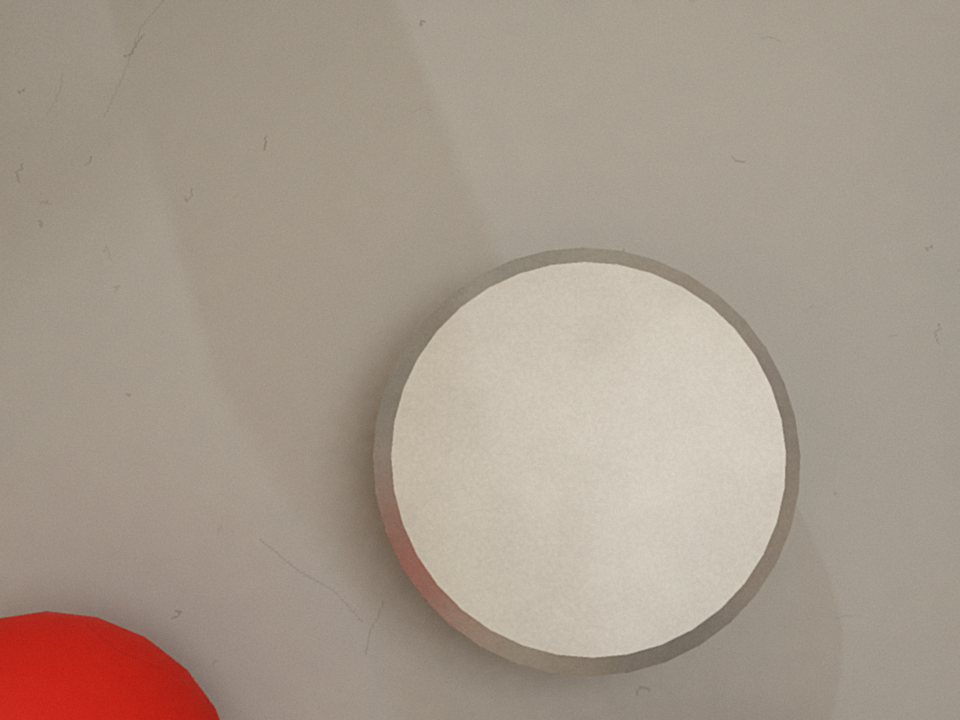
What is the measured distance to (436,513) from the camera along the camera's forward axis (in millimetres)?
210

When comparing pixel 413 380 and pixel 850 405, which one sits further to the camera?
pixel 850 405

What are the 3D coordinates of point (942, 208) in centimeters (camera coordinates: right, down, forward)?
(10.9, -3.6, 25.4)

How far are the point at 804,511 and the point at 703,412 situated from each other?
0.05 meters

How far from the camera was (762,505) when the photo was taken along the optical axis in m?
0.21

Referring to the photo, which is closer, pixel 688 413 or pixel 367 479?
pixel 688 413

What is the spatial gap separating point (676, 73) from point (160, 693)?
0.18 m

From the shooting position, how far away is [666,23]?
0.26 meters

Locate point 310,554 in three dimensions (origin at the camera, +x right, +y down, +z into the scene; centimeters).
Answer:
(-3.8, 4.4, 24.3)

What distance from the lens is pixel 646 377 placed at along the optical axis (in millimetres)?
213

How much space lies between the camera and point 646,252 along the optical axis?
0.25 metres

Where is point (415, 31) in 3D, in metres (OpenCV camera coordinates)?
(-0.016, -0.079, 0.261)

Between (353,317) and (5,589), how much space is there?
0.10 metres

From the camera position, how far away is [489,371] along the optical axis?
214 millimetres

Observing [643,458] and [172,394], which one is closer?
[643,458]

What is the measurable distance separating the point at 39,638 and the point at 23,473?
0.210 ft

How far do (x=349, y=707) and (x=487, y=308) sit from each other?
95mm

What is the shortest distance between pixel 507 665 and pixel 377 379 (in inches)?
2.77

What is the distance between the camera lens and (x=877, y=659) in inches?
9.43

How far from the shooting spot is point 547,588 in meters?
0.21

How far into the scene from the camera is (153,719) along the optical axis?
7.43 inches
